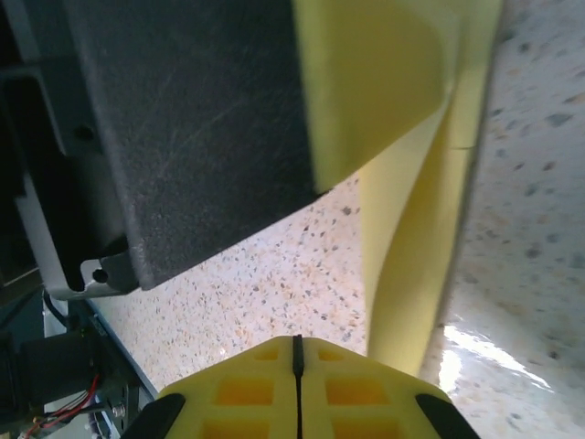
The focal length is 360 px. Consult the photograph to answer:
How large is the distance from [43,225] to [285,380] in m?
0.054

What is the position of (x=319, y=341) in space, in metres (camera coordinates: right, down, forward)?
(0.006, 0.028, 0.086)

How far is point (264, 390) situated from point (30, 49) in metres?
0.072

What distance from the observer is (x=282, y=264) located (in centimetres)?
16.8

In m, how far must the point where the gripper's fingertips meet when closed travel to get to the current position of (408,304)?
0.047

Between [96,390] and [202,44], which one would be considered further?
[96,390]

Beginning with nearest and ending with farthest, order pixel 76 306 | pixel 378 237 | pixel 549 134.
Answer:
pixel 549 134 < pixel 378 237 < pixel 76 306

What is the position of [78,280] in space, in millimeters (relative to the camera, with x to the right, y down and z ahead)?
(-43, 11, 71)

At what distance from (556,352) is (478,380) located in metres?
0.024

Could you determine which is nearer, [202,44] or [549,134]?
[202,44]

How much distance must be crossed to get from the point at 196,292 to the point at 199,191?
0.609ft

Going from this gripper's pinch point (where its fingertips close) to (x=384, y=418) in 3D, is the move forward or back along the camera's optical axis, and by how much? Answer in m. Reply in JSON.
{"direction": "back", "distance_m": 0.036}

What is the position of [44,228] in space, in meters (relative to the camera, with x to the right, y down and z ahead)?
(-0.047, 0.001, 0.066)

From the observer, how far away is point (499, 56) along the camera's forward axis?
98 mm

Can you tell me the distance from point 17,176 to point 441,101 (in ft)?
0.339

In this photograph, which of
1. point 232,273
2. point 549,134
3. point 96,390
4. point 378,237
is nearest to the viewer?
point 549,134

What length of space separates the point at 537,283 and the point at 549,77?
0.175 feet

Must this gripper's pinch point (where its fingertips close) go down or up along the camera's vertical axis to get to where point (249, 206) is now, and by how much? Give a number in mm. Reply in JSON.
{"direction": "up", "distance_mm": 37}

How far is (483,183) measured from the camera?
0.103 m

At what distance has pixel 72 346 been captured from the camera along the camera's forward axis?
13.86 inches

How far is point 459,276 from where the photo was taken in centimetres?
11.0

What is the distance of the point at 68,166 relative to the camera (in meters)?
0.071

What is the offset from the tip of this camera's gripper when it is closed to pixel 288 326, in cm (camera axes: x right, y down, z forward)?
(-0.4, 1.4, 7.5)

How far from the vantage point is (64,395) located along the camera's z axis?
13.64 inches

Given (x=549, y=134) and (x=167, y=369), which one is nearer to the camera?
(x=549, y=134)

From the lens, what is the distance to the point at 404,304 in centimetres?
12.2

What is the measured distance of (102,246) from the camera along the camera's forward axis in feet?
0.245
